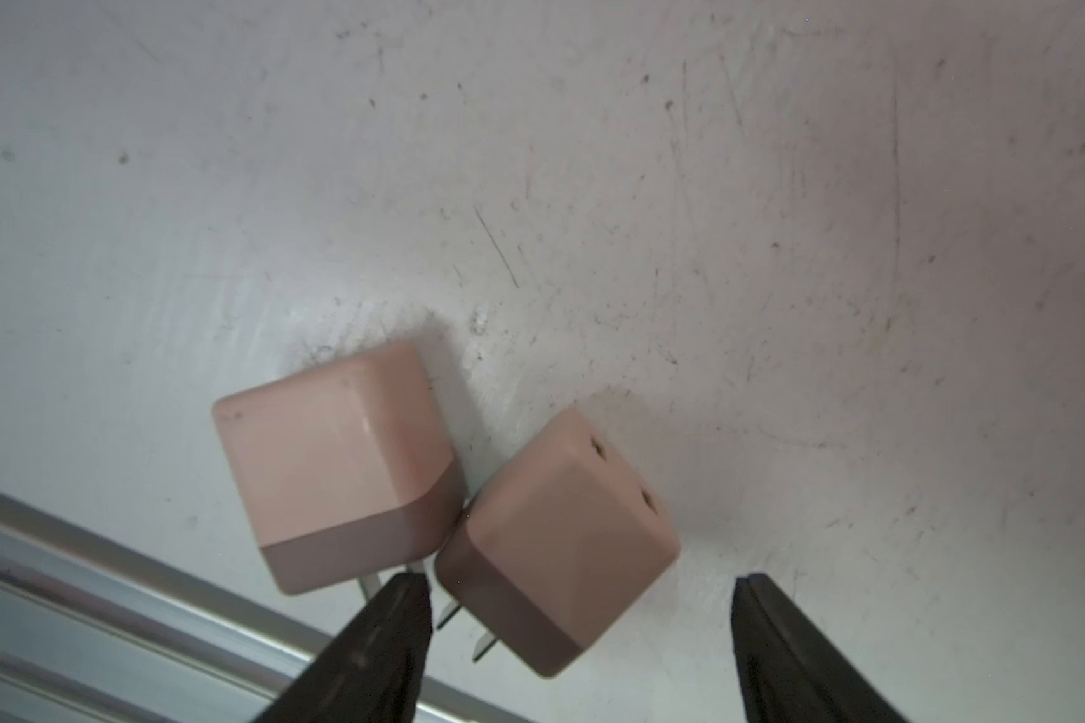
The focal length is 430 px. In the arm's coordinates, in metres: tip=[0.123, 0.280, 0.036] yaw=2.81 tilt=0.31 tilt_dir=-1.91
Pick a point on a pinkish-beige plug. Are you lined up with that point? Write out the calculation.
Pinkish-beige plug: at (345, 466)
Going straight down, the gripper lands at: (595, 591)
Gap right in the picture ≈ -0.055 m
Gap up in the picture ≈ 0.028 m
Picture right, in the arm's axes = (cos(yaw), sin(yaw)) = (cos(2.81), sin(2.81)) = (-0.946, 0.326)
Picture up, in the arm's axes = (-sin(yaw), cos(yaw)) = (-0.326, -0.946)
Move = gap right · picture right + gap up · picture up = -0.055 · (-0.946, 0.326) + 0.028 · (-0.326, -0.946) = (0.043, -0.044) m
Goal = tip + move = (0.123, 0.280) + (0.043, -0.044) = (0.166, 0.236) m
Distance to move = √(0.043² + (-0.044)²) = 0.062 m
Lined up (within 0.02 m)? 0.062 ≥ 0.02, so no
